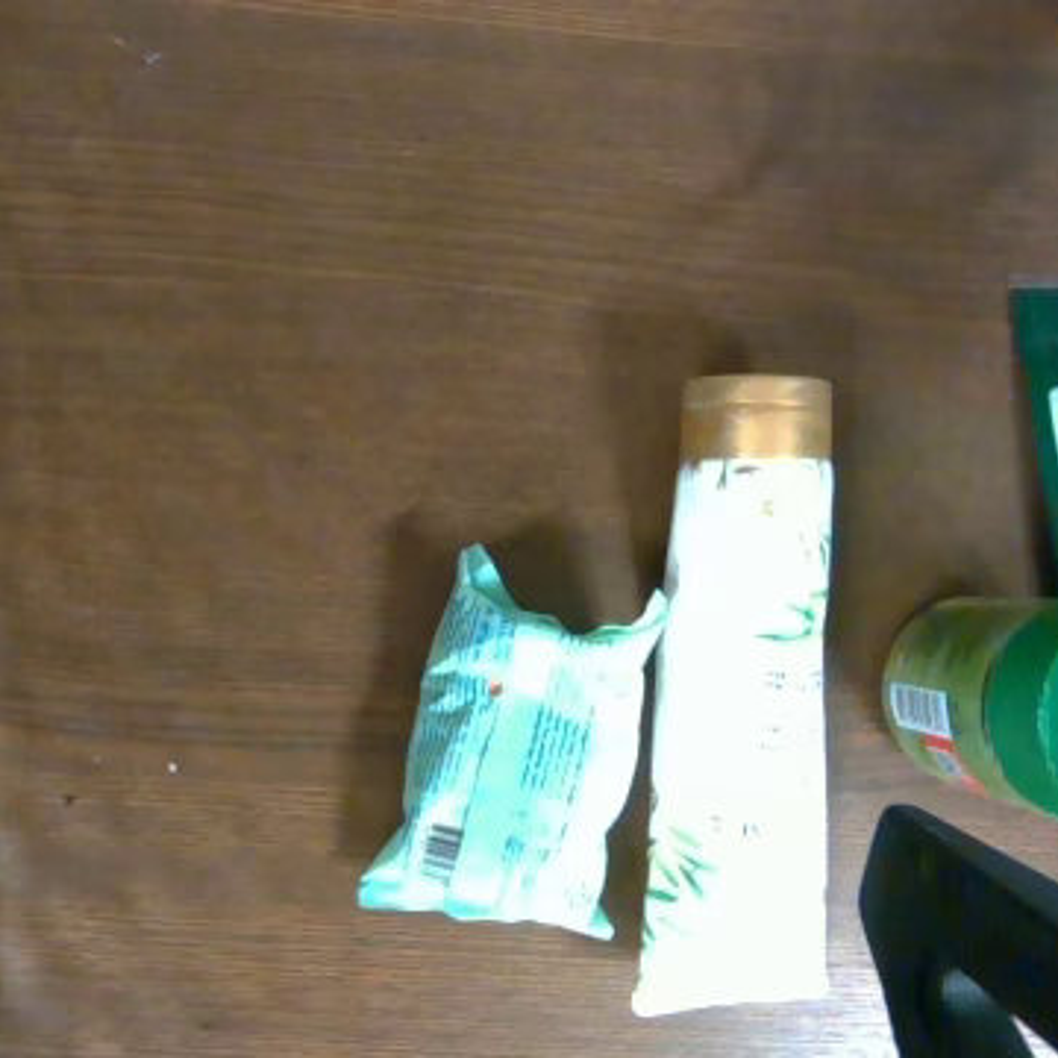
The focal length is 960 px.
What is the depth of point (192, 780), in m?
0.334
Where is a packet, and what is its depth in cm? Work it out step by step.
Position in the image: (524, 745)
Endpoints: (483, 919), (535, 615)
Size in pixels = sqrt((535 - 483)^2 + (919 - 615)^2) = 308 px
Physical size ≈ 10.1 cm
Distance = focal length * physical size / size in pixels = 960 * 10.1 / 308 = 31.5 cm
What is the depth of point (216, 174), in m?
0.349
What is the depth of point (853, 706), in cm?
34.5
